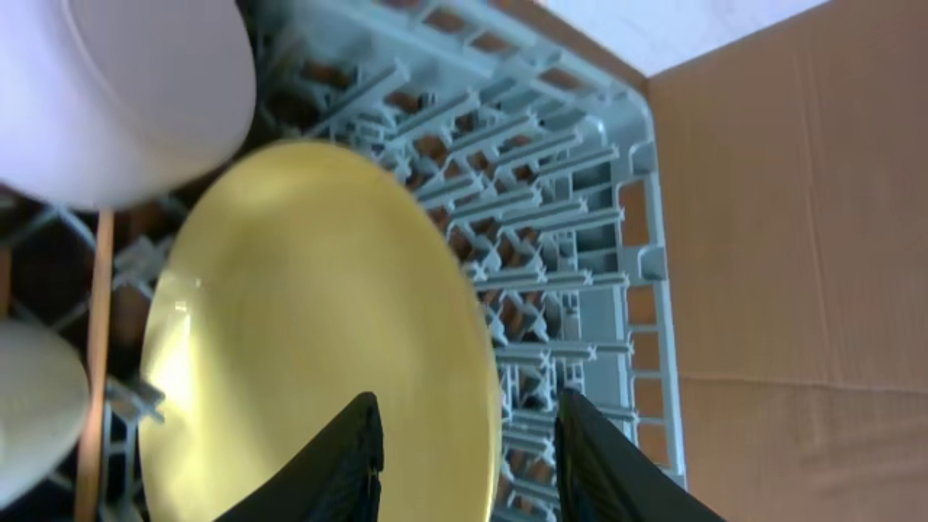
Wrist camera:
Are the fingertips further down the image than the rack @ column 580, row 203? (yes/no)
Yes.
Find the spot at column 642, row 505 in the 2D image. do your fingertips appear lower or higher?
Higher.
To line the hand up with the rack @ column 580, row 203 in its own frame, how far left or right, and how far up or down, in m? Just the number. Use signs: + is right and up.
(+0.098, -0.050)
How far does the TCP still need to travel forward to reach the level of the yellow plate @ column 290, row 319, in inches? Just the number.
3.5
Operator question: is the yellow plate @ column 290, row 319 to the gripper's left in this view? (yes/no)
Yes.
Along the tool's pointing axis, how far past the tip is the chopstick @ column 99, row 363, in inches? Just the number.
3.6
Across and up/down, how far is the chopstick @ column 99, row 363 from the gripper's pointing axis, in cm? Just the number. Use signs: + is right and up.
(-15.7, -5.4)
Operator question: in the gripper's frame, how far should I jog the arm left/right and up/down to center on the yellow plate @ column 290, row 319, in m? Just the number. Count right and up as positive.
(-0.068, -0.029)
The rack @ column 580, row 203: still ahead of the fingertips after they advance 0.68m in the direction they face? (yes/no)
No.
